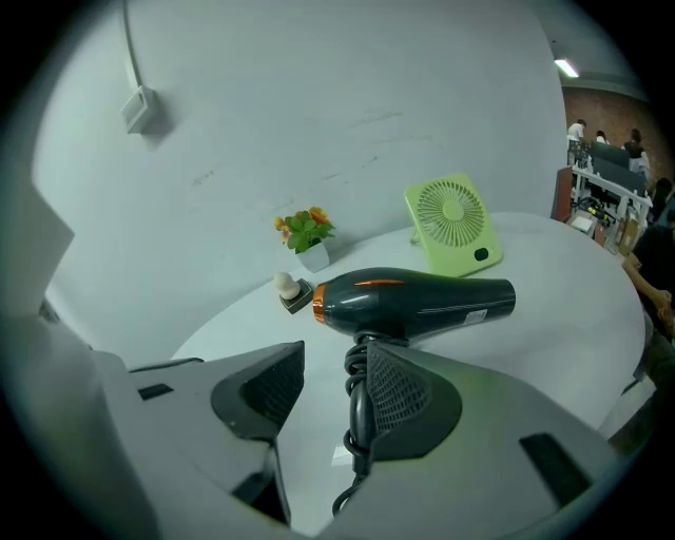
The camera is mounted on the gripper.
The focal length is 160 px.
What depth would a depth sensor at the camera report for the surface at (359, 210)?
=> Around 37.1 cm.
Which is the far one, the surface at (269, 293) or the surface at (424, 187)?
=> The surface at (269, 293).
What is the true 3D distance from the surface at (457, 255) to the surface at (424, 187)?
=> Around 12.1 cm.
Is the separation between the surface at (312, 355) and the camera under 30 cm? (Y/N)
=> Y.
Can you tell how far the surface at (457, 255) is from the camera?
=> Around 20.9 cm.
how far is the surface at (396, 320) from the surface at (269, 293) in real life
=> Around 32.8 cm.
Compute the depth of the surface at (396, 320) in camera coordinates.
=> Around 15.3 cm.
